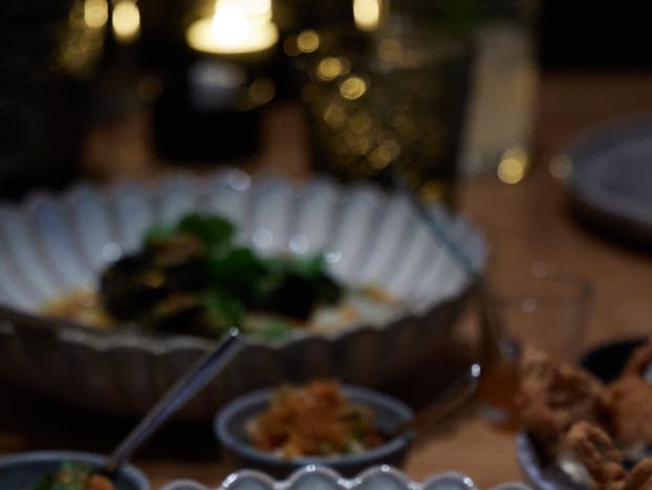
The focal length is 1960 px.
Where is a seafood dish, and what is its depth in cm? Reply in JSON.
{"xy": [218, 286], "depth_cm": 94.6}
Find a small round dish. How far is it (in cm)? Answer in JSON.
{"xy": [344, 463], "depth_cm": 78.7}
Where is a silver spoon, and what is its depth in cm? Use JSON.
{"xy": [175, 398], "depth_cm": 81.1}
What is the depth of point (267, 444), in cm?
82.4
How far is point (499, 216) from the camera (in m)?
1.268
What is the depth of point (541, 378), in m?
0.812
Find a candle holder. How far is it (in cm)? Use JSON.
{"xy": [218, 79], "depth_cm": 131.2}
